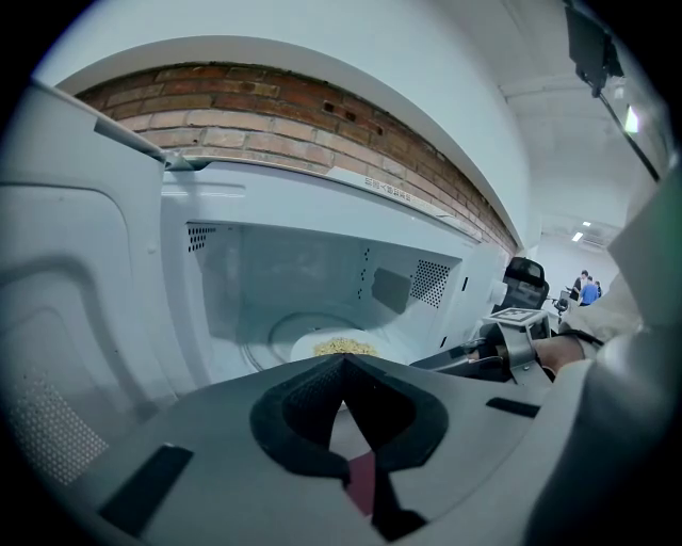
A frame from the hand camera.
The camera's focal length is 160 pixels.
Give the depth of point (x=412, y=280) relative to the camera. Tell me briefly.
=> Maybe 26.8cm.
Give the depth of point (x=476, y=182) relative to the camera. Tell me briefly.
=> Maybe 68.0cm.
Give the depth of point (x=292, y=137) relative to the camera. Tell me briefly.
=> Maybe 35.6cm.
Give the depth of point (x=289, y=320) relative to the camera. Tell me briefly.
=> Maybe 30.9cm.
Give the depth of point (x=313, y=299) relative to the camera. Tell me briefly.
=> Maybe 38.7cm.
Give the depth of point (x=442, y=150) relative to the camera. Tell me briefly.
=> Maybe 52.9cm.
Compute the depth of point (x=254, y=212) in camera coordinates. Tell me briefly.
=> It's roughly 7.8cm from the lens.
